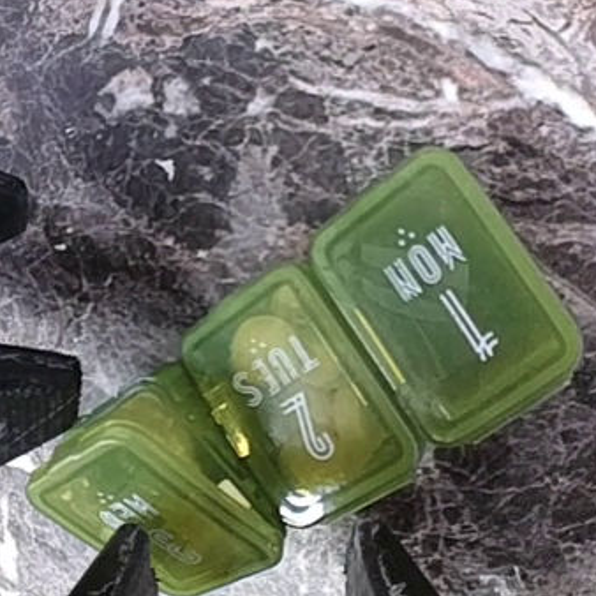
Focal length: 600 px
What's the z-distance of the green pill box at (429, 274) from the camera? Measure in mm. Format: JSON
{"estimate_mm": 88}
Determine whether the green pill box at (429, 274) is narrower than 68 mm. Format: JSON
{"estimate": true}
